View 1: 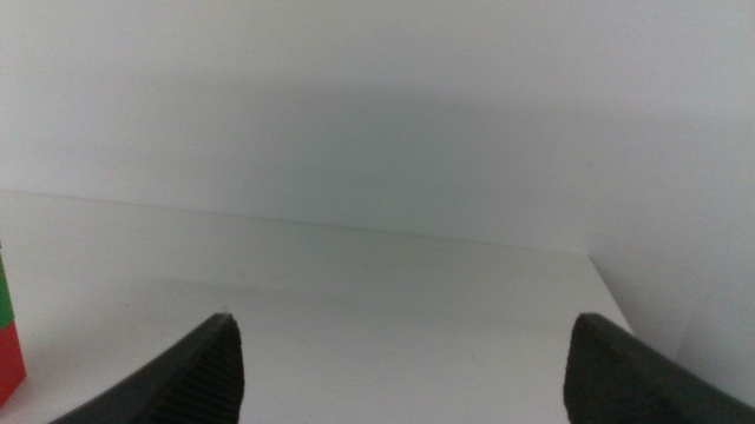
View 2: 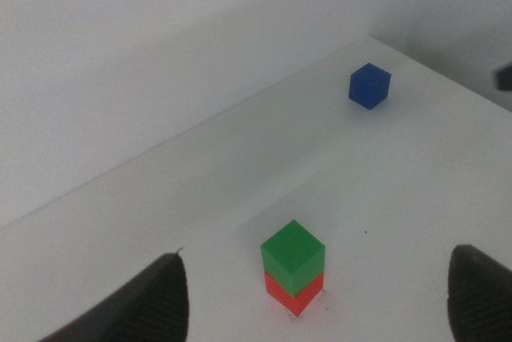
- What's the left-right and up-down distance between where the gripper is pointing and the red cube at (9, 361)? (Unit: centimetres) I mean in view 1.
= 25.3 left; 14.7 down
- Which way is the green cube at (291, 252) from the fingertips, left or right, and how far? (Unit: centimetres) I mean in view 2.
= 1.6 left
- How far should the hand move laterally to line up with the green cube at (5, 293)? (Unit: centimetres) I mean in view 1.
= 24.4 left
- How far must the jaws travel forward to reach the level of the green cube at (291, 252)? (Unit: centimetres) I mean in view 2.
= 29.9
